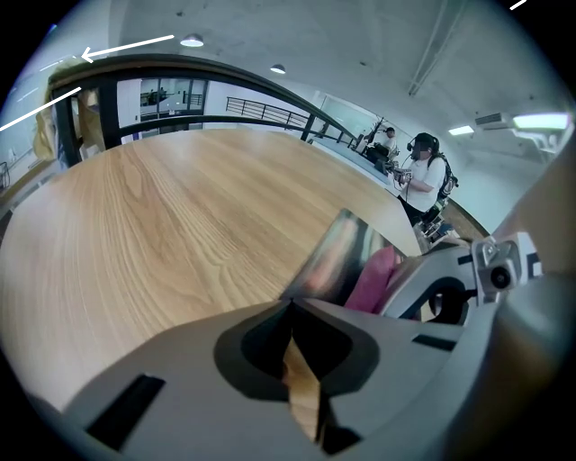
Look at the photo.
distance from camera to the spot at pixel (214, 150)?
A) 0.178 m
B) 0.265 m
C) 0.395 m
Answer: B
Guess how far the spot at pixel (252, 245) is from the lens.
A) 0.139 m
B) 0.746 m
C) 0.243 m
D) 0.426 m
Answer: A
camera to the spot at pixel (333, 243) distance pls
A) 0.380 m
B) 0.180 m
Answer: B
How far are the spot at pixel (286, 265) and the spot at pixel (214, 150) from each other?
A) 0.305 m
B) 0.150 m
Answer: A
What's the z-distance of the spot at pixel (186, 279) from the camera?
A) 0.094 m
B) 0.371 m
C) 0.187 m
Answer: A
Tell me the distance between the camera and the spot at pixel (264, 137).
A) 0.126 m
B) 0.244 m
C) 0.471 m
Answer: C
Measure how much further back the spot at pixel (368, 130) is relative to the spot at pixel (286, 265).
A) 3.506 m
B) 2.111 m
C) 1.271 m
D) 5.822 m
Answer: A
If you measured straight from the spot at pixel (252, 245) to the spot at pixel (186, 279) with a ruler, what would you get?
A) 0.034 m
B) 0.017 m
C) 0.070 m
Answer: C
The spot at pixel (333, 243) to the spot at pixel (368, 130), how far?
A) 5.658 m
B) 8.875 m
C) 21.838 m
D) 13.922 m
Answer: A
